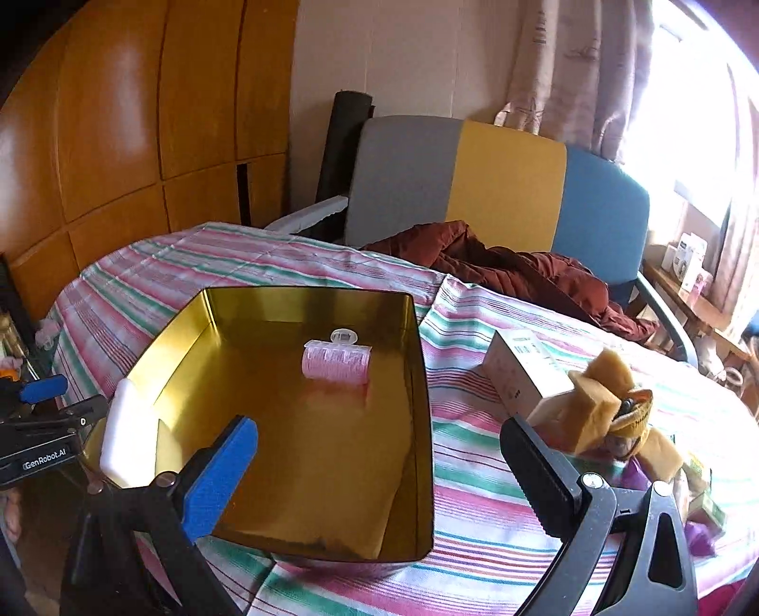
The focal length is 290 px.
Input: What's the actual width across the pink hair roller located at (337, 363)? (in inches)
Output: 2.5 inches
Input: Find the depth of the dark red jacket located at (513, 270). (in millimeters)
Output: 557 millimeters
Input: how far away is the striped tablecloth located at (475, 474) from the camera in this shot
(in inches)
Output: 8.4 inches
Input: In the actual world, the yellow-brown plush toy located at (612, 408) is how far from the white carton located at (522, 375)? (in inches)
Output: 3.8 inches
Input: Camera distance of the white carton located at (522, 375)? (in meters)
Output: 0.251 meters
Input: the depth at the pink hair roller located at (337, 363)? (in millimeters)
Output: 273 millimeters
